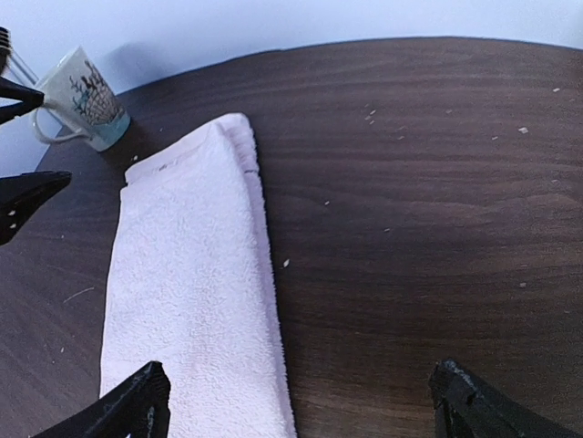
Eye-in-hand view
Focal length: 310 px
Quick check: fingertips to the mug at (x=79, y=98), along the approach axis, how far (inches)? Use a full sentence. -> Along the gripper's pointing direction, the mug at (x=79, y=98) lies ahead of the fingertips by 10.9 in.
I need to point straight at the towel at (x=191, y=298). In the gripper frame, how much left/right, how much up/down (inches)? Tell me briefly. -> Shift 2.9 in to the left and 1.8 in down.
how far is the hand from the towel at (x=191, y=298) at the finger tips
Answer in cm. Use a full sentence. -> From the fingertips, the distance to the towel at (x=191, y=298) comes to 13.0 cm.
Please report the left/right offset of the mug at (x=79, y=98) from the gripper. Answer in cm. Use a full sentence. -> Laterally, the mug at (x=79, y=98) lies away from the gripper tips by 27.7 cm to the left.
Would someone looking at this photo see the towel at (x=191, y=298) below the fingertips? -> No.
